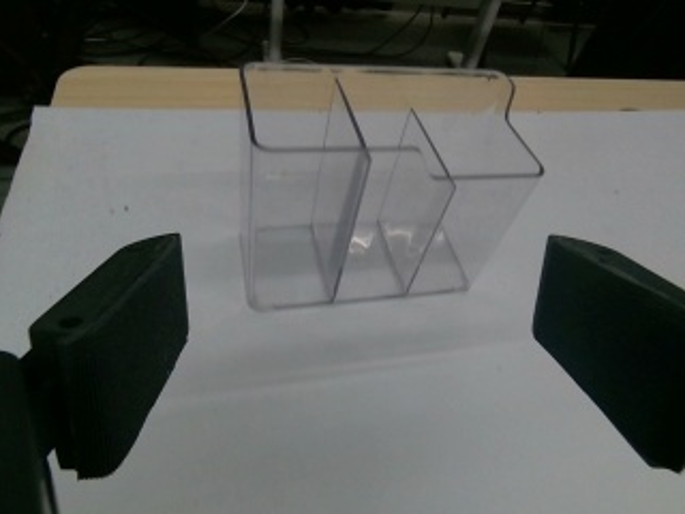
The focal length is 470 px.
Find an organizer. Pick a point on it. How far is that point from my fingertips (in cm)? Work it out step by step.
Where the fingertips would meet: pixel (373, 283), depth ≈ 11.2 cm
Organizer: pixel (392, 170), depth ≈ 19.6 cm
Forward = object depth − fingertip depth = 19.6 − 11.2 = 8.4 cm
Right of the fingertips ≈ 1.6 cm
Down from the fingertips ≈ -4.3 cm
Distance = √(forward² + right² + down²) = √(8.4² + 1.6² + (-4.3)²) = 9.6 cm
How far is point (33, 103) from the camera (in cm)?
127.5
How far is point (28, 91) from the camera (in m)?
1.286
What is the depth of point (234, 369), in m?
0.214
